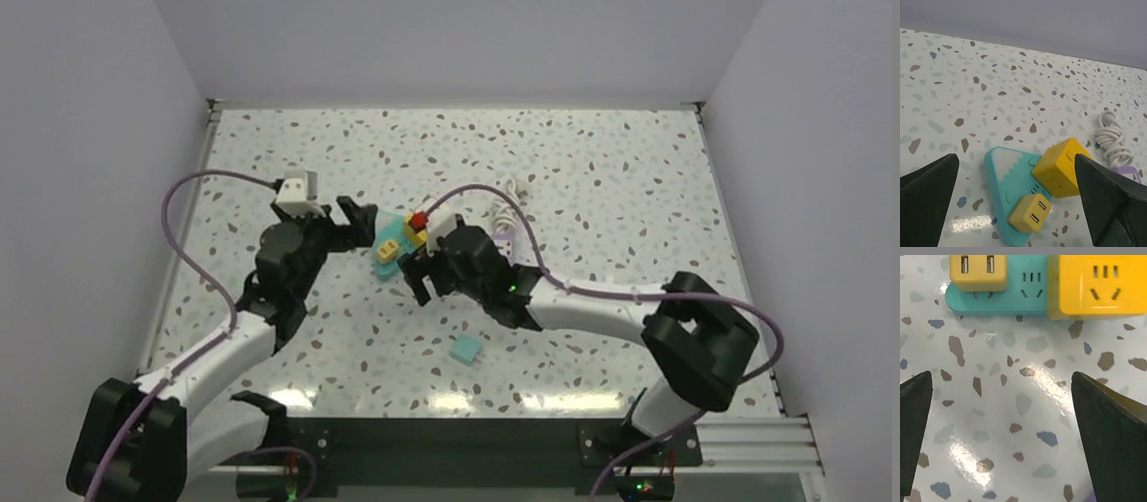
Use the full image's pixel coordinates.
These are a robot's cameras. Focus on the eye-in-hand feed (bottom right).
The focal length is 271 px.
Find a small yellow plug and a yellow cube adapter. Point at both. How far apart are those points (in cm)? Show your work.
Small yellow plug: pixel (978, 269), depth ≈ 18.6 cm
Yellow cube adapter: pixel (1103, 270), depth ≈ 16.8 cm
Gap in the image plane ≈ 8.0 cm
Depth gap = 18.6 - 16.8 = 1.8 cm
Total distance = √(gap in the image plane² + depth gap²) = √(8.0² + 1.8²) = 8.2 cm
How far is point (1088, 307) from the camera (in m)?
0.169
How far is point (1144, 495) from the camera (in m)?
0.074
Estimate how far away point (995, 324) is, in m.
0.258
